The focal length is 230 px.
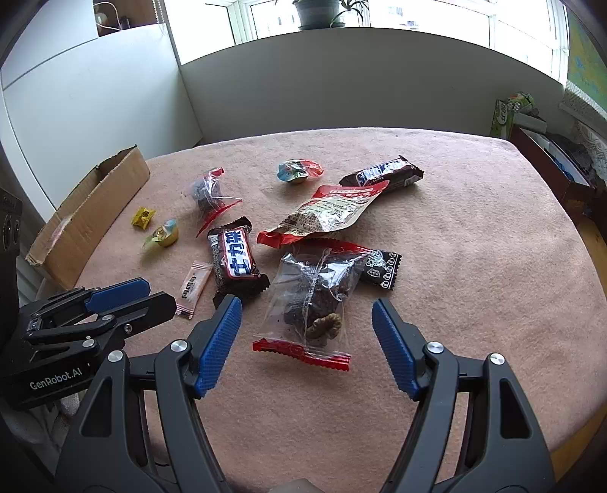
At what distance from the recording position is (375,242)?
17.3 cm

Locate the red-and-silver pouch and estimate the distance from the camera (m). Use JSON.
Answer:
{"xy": [326, 214], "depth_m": 0.164}

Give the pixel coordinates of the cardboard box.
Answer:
[87,212]

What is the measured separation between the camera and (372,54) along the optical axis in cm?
51.1

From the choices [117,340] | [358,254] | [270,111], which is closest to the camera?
[117,340]

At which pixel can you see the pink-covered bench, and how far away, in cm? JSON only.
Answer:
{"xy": [474, 265], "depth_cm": 14.1}

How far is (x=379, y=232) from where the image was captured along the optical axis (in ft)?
0.59

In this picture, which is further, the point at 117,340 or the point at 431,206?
the point at 431,206

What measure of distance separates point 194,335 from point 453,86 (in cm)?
86.9

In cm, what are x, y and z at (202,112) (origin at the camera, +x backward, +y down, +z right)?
(-71.9, -47.1, -38.0)

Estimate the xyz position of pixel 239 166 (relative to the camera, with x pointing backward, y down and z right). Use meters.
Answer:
(-0.288, -0.095, -0.084)

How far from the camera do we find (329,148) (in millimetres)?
284

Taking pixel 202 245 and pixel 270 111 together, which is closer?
pixel 202 245

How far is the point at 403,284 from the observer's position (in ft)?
0.47

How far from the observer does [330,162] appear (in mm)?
260

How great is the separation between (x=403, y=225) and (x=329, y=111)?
0.64 metres

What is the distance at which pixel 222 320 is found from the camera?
0.304ft

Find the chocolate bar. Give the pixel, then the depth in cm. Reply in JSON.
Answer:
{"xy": [233, 256], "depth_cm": 15.6}

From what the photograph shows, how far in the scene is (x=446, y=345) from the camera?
10.9cm

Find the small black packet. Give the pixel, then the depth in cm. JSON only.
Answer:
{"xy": [381, 267], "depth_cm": 14.8}

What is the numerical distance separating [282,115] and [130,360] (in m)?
0.80

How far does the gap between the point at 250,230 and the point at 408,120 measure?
0.72 meters
